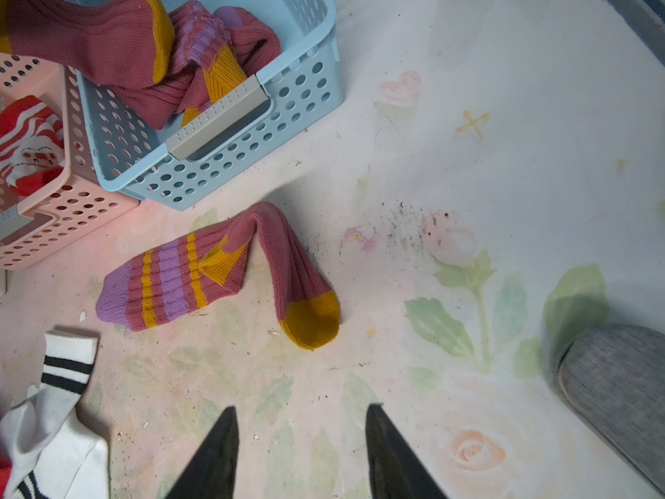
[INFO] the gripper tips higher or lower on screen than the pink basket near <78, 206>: lower
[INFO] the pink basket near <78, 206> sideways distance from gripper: left: 220 millimeters
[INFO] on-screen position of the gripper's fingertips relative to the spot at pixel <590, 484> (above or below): above
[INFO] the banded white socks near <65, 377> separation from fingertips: 334 millimeters
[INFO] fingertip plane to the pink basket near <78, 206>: 213 millimeters
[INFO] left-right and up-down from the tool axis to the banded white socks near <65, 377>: left: 249 millimeters and down: 161 millimeters
